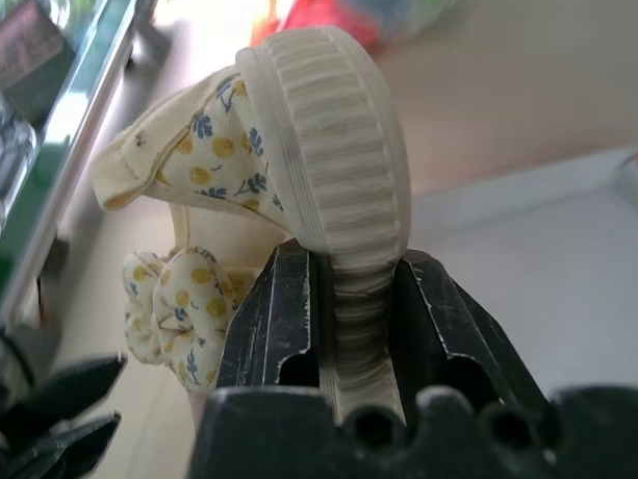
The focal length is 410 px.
* **farther one between the surface at (x=124, y=137) and the surface at (x=263, y=115):** The surface at (x=124, y=137)
* **the surface at (x=337, y=133) observed depth:** 2.9 inches
* **the surface at (x=274, y=217) depth:** 3.9 inches
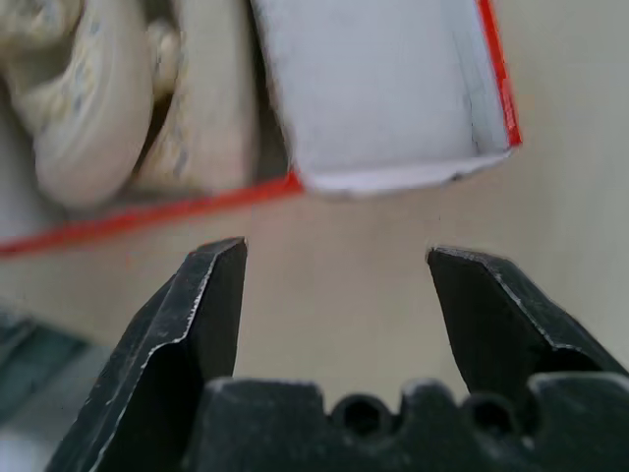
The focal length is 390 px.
* **the surface at (x=578, y=353) observed depth:** 2.4 inches
* **the surface at (x=587, y=345) depth:** 2.4 inches
